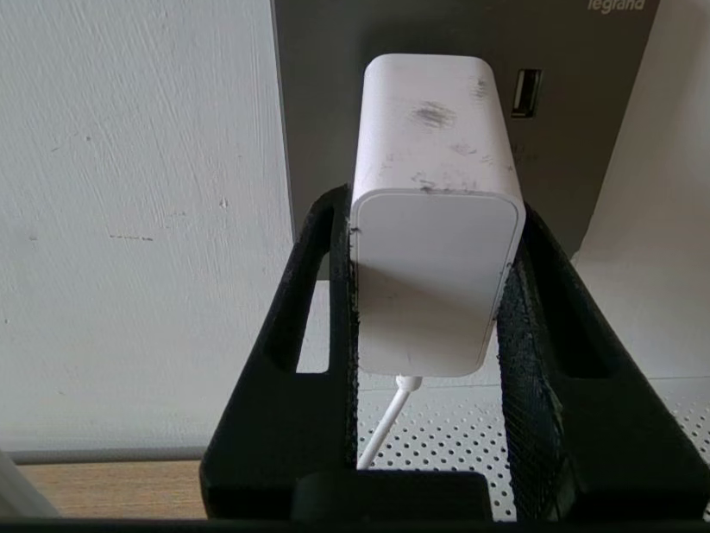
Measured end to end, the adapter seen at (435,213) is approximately 7.0 centimetres.
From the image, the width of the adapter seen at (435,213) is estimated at 2.9 centimetres.
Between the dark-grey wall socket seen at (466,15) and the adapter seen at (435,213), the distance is 5.4 centimetres.
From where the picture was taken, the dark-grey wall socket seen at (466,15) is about 12.3 centimetres away.
